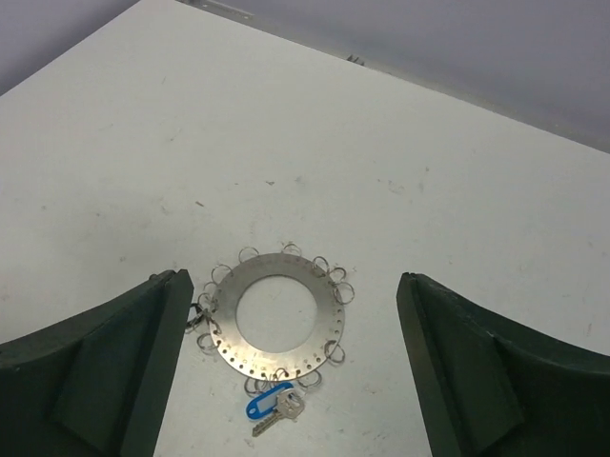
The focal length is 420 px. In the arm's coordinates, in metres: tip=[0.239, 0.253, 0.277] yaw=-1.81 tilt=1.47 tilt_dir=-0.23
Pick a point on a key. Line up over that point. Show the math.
Key: pixel (288, 408)
Going straight down, the gripper lands at: (302, 417)
Gap right in the image ≈ -0.013 m
Gap up in the image ≈ 0.007 m
Image right, in the arm's axes = (cos(yaw), sin(yaw)) = (cos(-1.81), sin(-1.81)) = (-0.237, -0.972)
Image up, in the arm's axes = (-sin(yaw), cos(yaw)) = (0.972, -0.237)
Move = gap right × image right + gap up × image up = -0.013 × (-0.237, -0.972) + 0.007 × (0.972, -0.237) = (0.010, 0.011) m
New position = tip + move = (0.239, 0.253) + (0.010, 0.011) = (0.249, 0.264) m
Length of the move = √(0.010² + 0.011²) = 0.015 m
Lined up before the move (within 0.02 m)? 0.015 < 0.02, so yes
